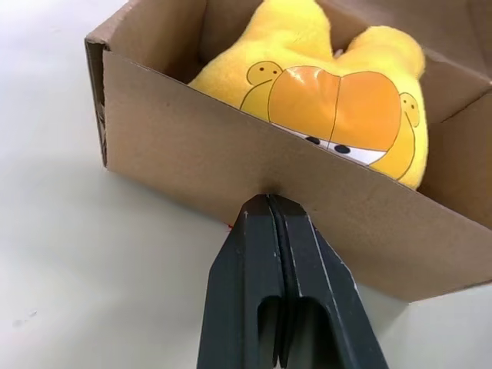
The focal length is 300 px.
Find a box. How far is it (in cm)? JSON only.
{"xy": [173, 138], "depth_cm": 8.9}
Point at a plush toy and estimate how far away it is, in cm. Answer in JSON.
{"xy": [354, 103], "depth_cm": 10.2}
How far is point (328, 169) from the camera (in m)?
0.083
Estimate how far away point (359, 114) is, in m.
0.101
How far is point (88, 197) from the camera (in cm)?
11.1
